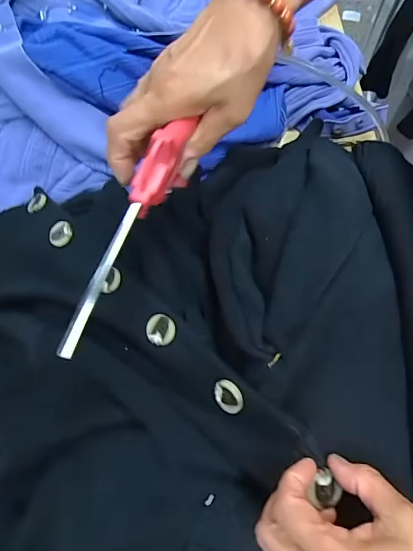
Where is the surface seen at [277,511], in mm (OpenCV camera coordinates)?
(44, 144, 246)

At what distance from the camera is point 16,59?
44.9 centimetres

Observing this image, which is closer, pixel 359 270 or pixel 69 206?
pixel 359 270

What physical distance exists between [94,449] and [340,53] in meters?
0.64

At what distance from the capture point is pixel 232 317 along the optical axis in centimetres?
32.4

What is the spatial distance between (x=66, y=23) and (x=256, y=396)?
449 mm

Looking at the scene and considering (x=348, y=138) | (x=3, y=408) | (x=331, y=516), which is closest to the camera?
(x=331, y=516)

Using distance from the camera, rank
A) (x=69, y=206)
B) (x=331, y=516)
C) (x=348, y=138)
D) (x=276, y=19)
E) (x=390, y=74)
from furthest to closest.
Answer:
(x=390, y=74) → (x=348, y=138) → (x=69, y=206) → (x=331, y=516) → (x=276, y=19)

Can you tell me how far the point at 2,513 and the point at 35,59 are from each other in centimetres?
45.5

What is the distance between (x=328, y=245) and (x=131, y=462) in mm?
233

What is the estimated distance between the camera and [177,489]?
0.32 metres

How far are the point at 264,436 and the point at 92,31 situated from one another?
0.46 metres

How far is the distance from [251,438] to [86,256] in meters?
0.23

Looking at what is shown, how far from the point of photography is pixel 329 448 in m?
0.29

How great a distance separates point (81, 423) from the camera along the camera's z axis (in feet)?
1.06

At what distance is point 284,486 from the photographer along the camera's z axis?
0.842ft

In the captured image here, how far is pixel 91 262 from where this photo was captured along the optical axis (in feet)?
1.28

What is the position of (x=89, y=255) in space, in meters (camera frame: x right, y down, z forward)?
(-0.114, -0.019, 0.394)

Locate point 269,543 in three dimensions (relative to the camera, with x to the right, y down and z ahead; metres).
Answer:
(0.040, 0.169, 0.254)

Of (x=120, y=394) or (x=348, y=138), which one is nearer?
(x=120, y=394)

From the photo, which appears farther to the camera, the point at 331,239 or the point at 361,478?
the point at 331,239

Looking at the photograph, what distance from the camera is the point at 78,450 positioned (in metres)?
0.32

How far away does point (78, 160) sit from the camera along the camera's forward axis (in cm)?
49.5
